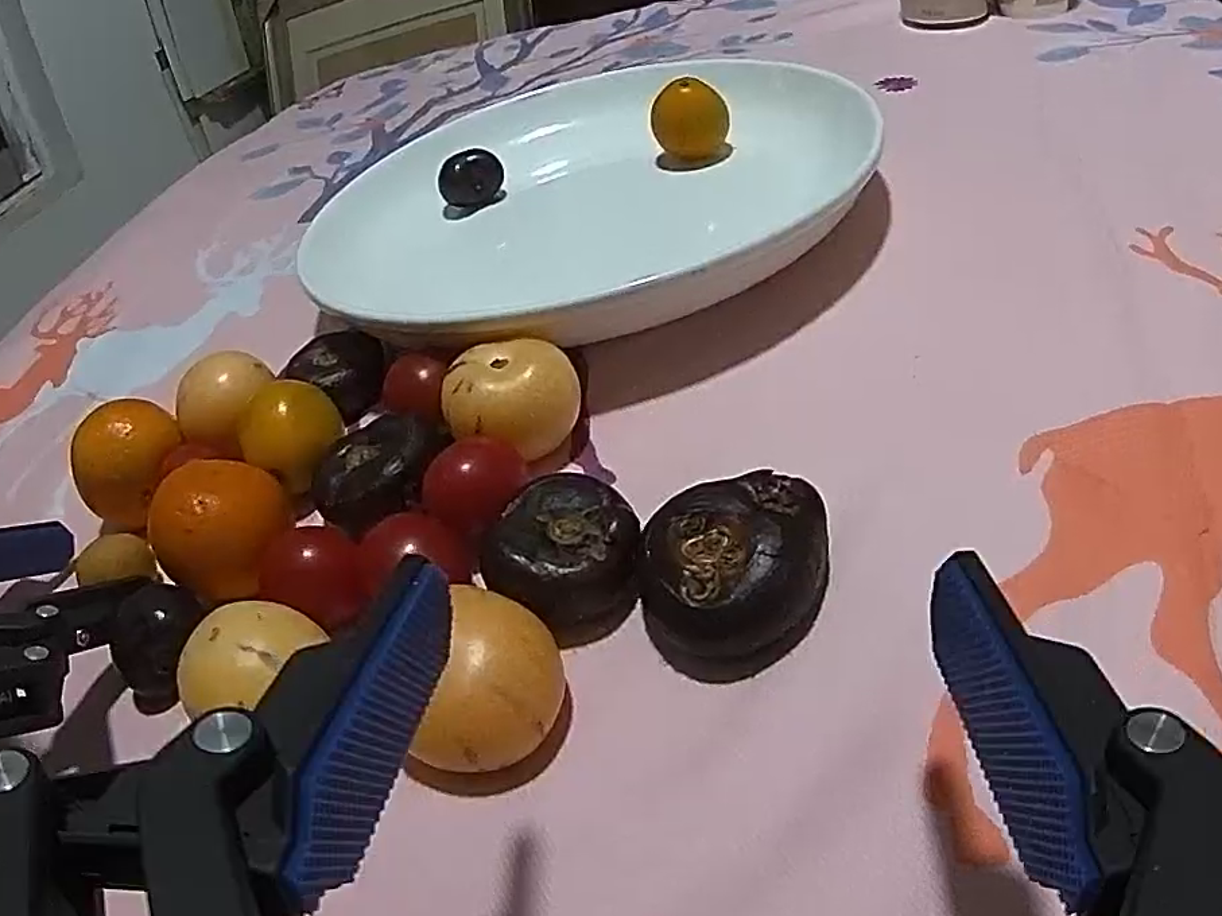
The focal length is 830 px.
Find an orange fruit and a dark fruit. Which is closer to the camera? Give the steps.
Orange fruit: at (116, 453), depth: about 23.1 cm
Dark fruit: at (737, 555), depth: about 17.5 cm
Depths: 17.5 < 23.1
Closer to the camera: dark fruit
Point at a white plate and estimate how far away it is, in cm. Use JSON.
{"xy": [594, 245], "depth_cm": 33.9}
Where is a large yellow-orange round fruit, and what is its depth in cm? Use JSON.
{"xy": [497, 695], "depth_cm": 15.2}
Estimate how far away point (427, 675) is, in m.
0.105
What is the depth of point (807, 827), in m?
0.138
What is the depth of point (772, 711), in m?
0.162
